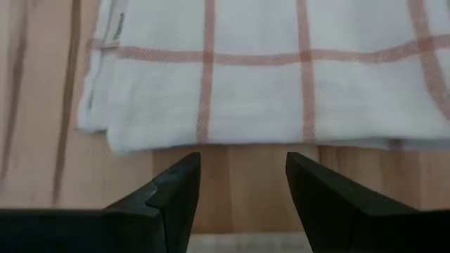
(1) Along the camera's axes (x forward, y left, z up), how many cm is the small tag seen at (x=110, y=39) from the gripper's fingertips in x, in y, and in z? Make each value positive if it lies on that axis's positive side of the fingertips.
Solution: (2.7, 7.9, 7.1)
